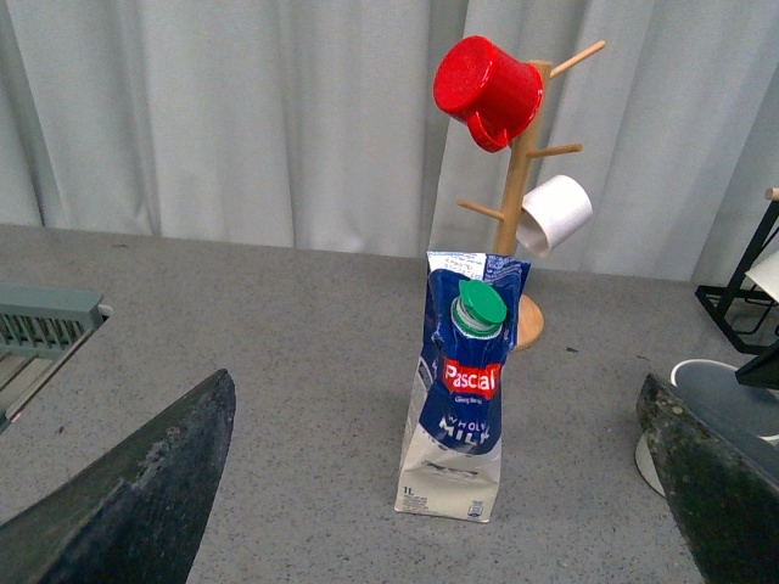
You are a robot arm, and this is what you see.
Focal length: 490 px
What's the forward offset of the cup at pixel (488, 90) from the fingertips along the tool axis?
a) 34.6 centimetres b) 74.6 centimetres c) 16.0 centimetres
a
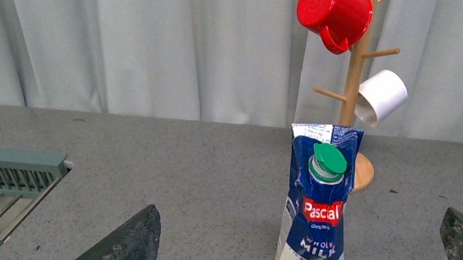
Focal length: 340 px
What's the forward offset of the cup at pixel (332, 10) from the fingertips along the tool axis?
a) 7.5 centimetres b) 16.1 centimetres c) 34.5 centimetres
c
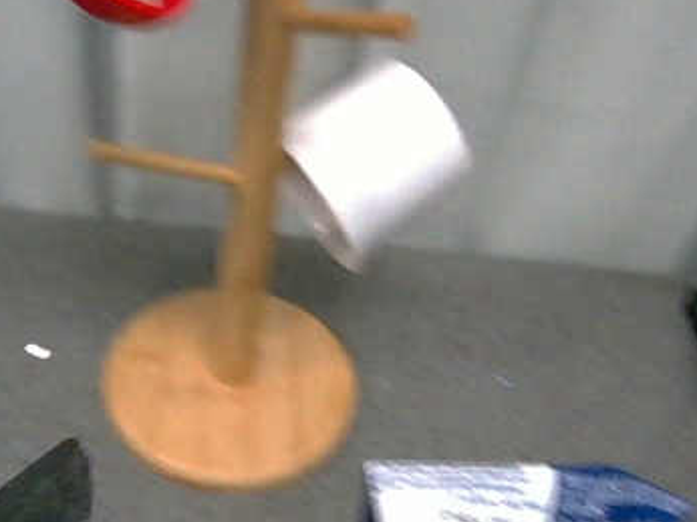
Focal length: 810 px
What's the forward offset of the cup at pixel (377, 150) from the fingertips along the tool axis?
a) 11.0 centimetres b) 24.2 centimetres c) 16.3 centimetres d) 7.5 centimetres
b
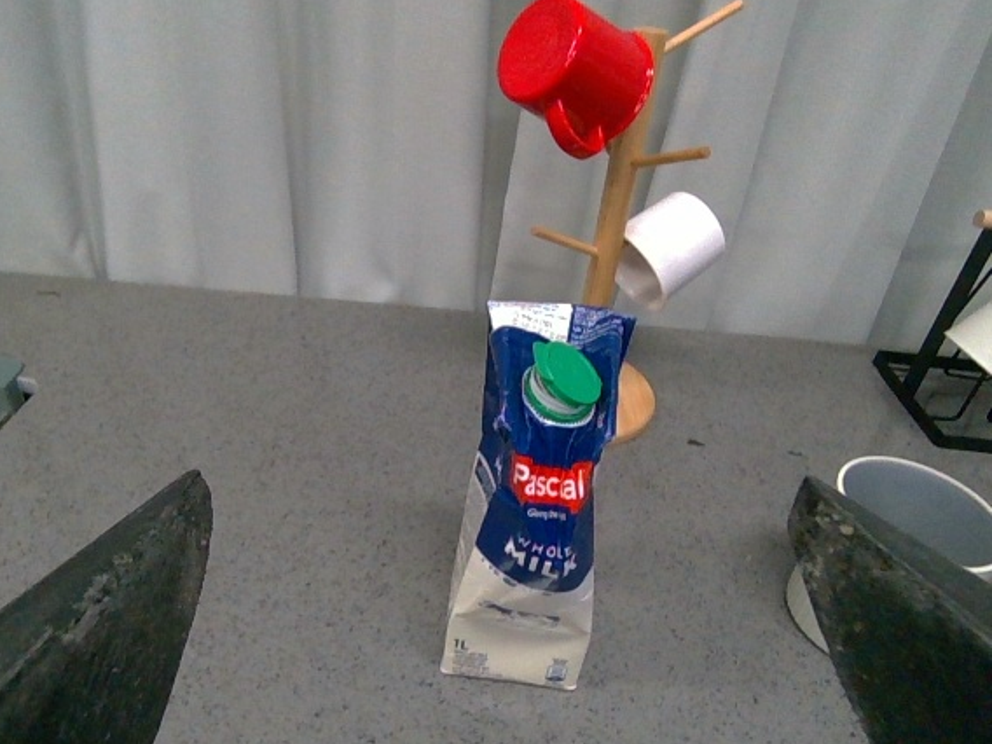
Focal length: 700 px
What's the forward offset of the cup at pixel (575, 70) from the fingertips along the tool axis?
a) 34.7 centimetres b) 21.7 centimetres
a
